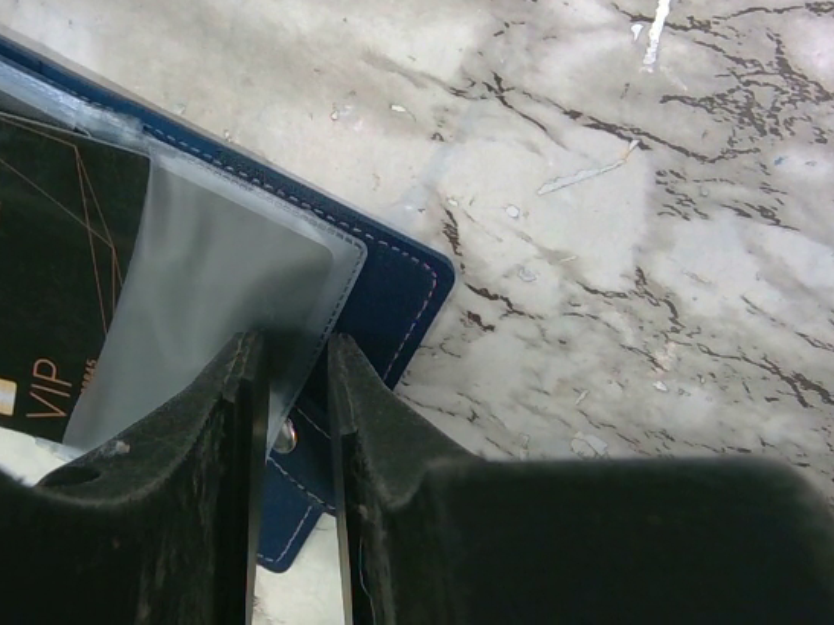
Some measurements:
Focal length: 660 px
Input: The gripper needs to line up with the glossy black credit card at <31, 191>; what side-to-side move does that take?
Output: Left 5.9 cm
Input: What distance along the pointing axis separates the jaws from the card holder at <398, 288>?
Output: 0.7 cm
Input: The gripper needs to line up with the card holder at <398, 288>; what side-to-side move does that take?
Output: Right 2.2 cm
